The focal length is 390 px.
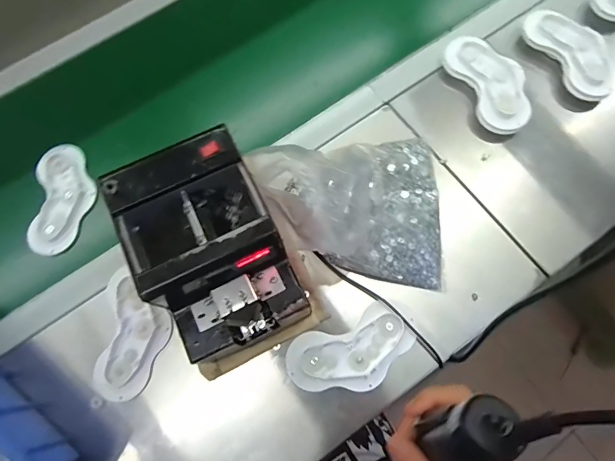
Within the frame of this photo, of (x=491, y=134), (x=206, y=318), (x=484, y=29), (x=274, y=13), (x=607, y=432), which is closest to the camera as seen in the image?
(x=206, y=318)

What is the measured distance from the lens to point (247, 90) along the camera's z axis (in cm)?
69.3

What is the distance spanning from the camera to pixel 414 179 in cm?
46.5

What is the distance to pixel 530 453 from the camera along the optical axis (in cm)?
104.8

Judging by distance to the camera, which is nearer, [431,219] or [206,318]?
[206,318]

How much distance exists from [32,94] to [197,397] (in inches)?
22.24

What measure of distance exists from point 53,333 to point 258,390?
380 millimetres

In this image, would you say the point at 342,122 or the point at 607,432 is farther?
the point at 607,432

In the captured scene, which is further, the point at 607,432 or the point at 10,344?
the point at 607,432

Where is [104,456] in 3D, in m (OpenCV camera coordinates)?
(-0.221, 0.247, 0.424)

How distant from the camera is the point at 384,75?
54.9 cm

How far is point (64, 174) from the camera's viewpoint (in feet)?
1.732

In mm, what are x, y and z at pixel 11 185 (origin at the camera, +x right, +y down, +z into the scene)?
(-410, -63, 541)

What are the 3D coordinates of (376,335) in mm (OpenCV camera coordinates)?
(78, 119, 436)

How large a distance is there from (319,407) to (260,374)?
12.3 cm

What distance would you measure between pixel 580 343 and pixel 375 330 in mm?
979

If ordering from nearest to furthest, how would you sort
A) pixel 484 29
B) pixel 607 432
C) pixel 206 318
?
pixel 206 318 → pixel 484 29 → pixel 607 432

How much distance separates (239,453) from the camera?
2.291ft

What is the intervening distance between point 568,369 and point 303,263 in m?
1.041

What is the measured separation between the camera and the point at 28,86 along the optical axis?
584 millimetres

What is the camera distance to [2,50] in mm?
545

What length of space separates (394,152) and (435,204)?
81 millimetres

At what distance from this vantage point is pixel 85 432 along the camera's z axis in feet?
1.402
